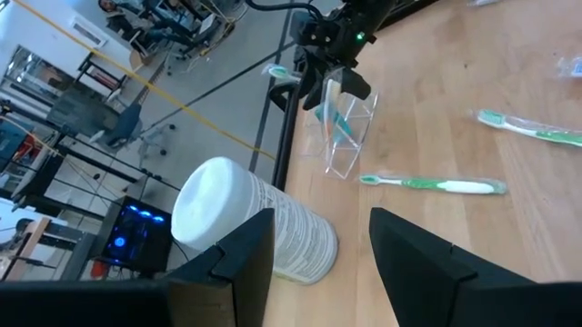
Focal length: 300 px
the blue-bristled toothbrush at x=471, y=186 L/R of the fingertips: right
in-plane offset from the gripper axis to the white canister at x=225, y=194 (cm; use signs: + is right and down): [-8.0, 7.4]
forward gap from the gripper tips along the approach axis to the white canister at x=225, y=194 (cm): 17.5
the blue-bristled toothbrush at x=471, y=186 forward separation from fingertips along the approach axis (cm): 22.5
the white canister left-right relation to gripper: left
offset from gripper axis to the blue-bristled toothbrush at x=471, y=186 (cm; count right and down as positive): [20.2, 8.7]
